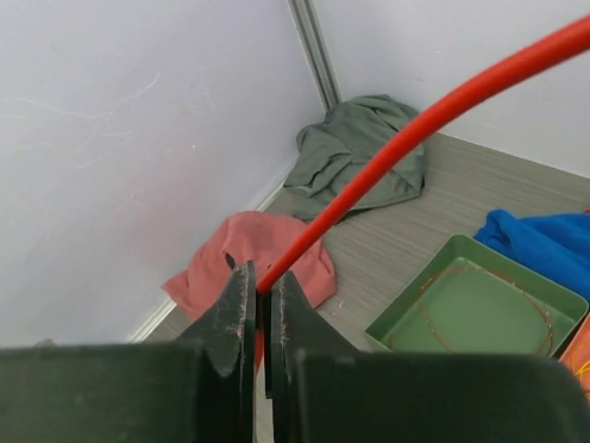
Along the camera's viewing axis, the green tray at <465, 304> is twenty-five inches out.
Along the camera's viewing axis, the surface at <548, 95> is twenty-five inches out.
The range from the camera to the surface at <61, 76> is twenty-three inches.
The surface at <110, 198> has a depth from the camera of twenty-eight inches.
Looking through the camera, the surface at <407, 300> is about twenty-five inches away.
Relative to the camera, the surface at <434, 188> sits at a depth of thirty-one inches.
